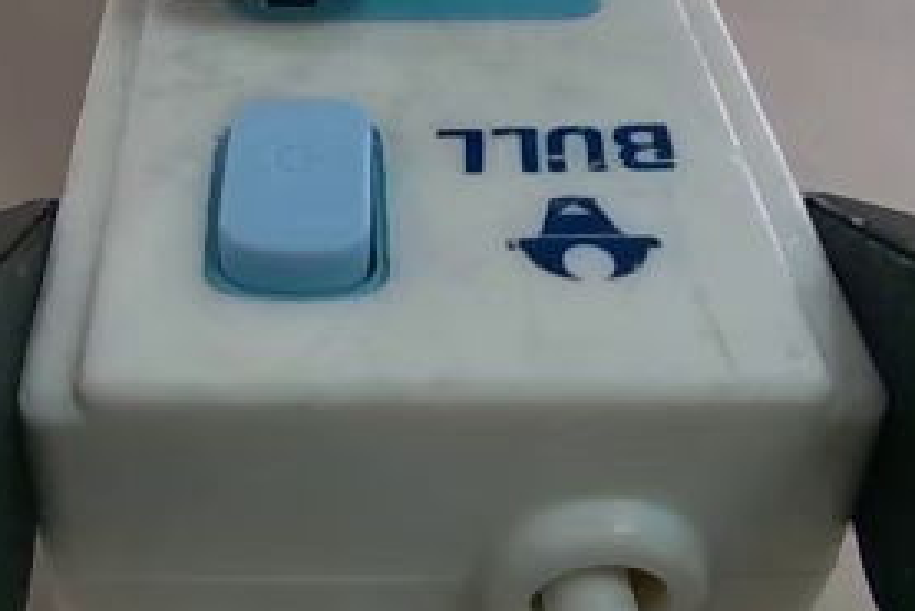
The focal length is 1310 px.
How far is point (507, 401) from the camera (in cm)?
8.2
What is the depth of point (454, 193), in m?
0.097
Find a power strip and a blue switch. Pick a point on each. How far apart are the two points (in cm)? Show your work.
Power strip: at (596, 361), depth ≈ 8.3 cm
Blue switch: at (292, 196), depth ≈ 9.3 cm
Difference in the image plane ≈ 2.2 cm
Depth difference = 9.3 - 8.3 = 1.0 cm
Distance = √(difference in the image plane² + depth difference²) = √(2.2² + 1.0²) = 2.4 cm
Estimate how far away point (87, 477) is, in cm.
8.8
